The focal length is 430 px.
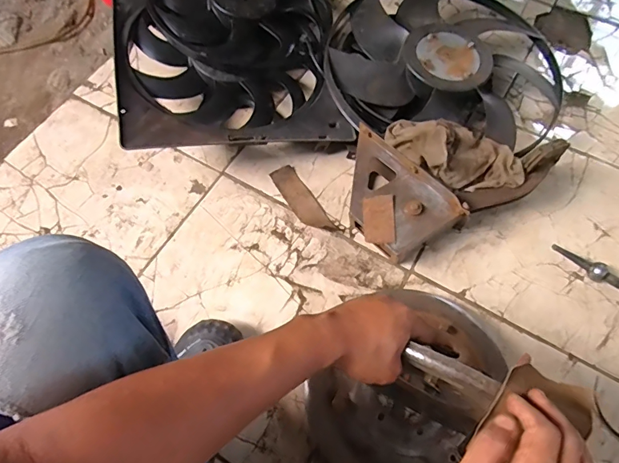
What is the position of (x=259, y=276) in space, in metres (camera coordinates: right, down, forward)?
(-0.086, 0.078, 0.744)

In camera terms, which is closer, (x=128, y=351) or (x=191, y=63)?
(x=128, y=351)

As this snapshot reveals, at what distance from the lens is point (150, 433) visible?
0.857 feet

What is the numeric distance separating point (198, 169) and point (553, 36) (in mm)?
814

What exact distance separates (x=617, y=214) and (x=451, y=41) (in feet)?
1.429

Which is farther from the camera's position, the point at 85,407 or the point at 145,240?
the point at 145,240

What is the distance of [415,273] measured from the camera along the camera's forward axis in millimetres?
745

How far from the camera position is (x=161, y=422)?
0.267 m

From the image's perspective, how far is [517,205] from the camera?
785 millimetres

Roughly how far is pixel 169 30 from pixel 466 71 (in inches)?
21.86

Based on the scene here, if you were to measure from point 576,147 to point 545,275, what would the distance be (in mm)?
281

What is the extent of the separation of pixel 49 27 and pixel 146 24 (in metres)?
0.308

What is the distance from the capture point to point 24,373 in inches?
10.14

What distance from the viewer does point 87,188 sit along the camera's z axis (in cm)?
81.5

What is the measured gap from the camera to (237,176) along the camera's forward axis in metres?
0.826

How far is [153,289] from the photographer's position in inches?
28.92

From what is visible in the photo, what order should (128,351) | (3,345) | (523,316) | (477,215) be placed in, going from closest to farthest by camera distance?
(3,345)
(128,351)
(523,316)
(477,215)

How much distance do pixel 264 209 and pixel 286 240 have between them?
0.077 m

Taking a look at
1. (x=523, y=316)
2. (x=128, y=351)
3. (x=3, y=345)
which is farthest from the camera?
(x=523, y=316)

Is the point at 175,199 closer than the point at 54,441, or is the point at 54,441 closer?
the point at 54,441

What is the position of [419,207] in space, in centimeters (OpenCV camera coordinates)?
(18.1, -4.0, 70.9)

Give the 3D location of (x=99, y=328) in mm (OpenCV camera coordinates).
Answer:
(-139, 64, 285)

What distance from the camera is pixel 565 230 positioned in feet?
2.511
